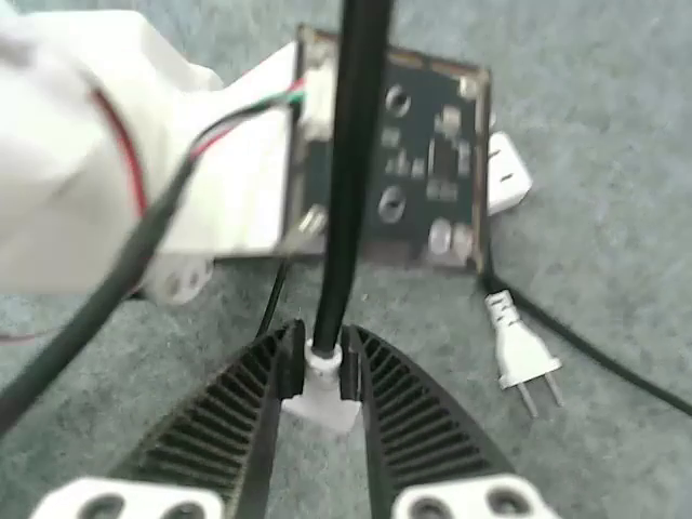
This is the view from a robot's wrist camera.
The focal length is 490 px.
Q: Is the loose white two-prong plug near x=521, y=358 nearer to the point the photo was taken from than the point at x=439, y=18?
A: yes
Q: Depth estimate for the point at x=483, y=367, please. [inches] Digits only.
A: 8.6
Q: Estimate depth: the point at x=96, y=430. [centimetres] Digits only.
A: 19.8
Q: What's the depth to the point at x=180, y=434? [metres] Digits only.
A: 0.087
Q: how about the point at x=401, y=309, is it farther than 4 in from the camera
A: yes
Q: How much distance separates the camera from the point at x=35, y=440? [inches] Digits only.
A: 7.7
